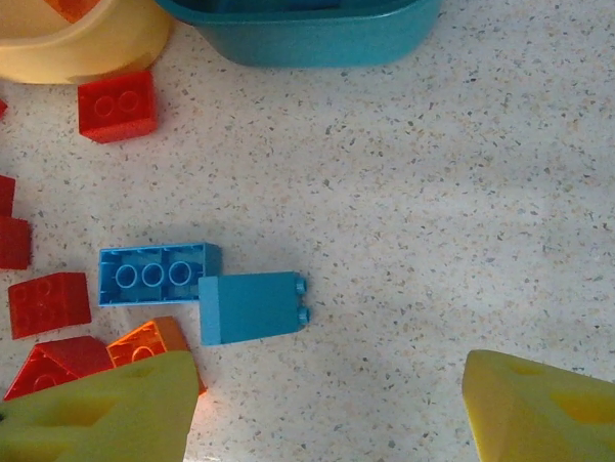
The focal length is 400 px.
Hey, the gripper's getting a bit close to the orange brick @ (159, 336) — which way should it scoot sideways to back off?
right
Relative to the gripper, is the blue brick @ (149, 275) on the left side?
yes
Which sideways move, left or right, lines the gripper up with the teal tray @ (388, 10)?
right
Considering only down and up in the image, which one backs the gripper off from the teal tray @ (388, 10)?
down
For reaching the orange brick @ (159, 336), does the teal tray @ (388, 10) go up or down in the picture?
down
